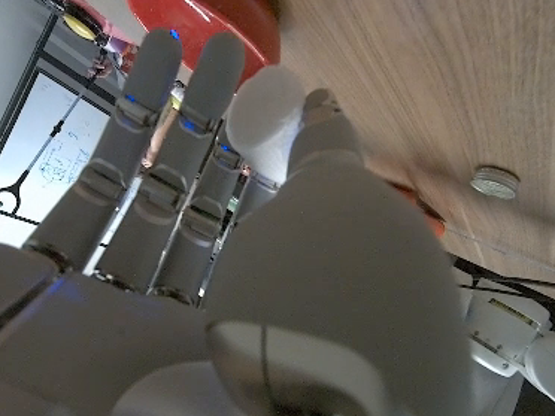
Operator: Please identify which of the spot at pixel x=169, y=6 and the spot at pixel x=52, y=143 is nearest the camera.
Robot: The spot at pixel x=169, y=6.
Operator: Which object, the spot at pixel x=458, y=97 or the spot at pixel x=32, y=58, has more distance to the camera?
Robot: The spot at pixel x=32, y=58.
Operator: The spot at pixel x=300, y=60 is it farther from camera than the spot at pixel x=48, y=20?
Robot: No.
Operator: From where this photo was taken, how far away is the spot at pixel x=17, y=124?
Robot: 1.62 meters.
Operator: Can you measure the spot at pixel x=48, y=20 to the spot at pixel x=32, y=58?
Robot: 0.21 meters.
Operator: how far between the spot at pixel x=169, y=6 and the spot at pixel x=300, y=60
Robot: 0.14 meters.
